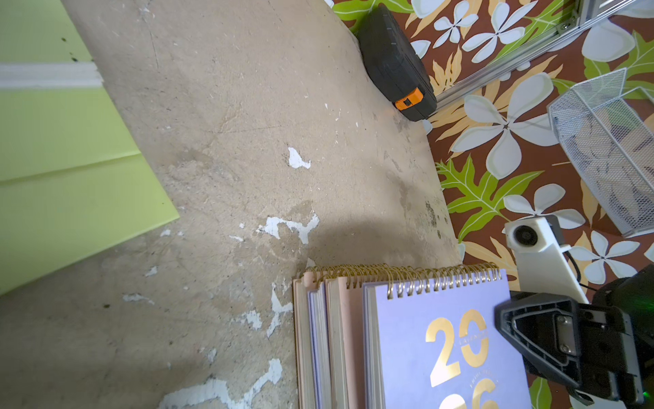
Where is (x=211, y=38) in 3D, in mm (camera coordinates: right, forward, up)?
(-92, 184, 125)

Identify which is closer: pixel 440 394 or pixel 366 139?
pixel 440 394

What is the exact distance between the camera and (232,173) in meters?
0.17

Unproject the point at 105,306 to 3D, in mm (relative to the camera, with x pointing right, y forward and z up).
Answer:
(-86, 89, -38)

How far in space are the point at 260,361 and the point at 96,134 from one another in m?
0.14

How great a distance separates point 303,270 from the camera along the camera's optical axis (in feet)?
0.62

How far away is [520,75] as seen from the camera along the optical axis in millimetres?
597

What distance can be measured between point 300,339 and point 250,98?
0.607 ft

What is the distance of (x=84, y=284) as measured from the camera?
0.09 metres

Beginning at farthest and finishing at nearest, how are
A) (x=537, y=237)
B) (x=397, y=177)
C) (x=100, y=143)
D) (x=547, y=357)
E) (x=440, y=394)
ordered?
(x=397, y=177) > (x=537, y=237) > (x=547, y=357) > (x=440, y=394) > (x=100, y=143)

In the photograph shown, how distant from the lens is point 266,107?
211 millimetres

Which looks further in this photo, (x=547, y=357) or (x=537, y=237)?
(x=537, y=237)

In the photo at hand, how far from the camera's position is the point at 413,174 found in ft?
1.54

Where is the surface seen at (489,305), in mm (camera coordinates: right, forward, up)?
(129, 179, -75)

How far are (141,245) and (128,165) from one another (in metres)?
0.03

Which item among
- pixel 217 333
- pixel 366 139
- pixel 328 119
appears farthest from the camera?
pixel 366 139

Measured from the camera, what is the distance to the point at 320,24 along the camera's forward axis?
14.04 inches

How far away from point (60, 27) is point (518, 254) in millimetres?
341

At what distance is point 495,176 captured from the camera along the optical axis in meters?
0.60

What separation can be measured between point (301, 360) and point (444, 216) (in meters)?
0.51

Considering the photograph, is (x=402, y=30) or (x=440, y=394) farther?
(x=402, y=30)

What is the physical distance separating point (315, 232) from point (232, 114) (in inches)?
4.52

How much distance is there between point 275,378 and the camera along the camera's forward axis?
146 millimetres
